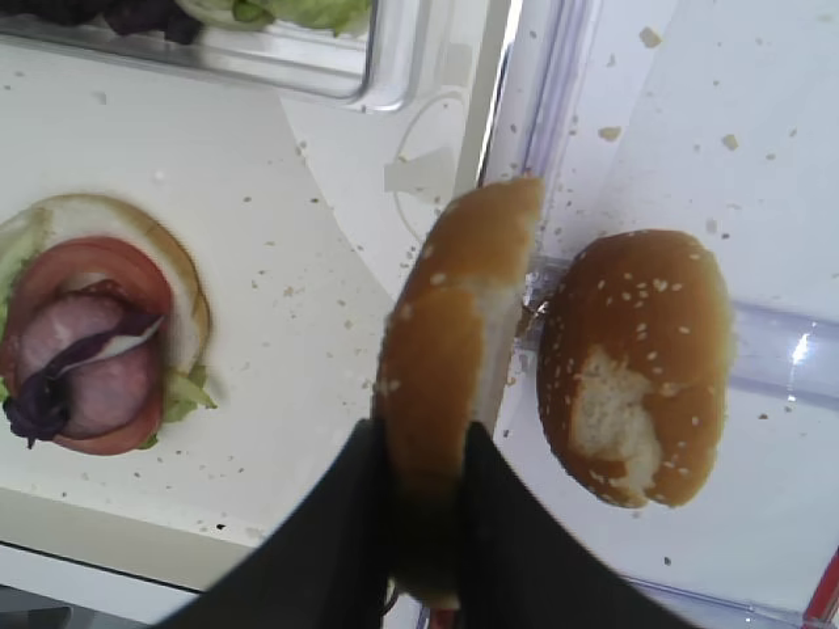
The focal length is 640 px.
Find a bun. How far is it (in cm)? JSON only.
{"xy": [636, 337], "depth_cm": 17.7}
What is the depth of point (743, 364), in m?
0.25
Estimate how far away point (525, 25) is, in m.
0.22
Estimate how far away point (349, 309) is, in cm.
26.4
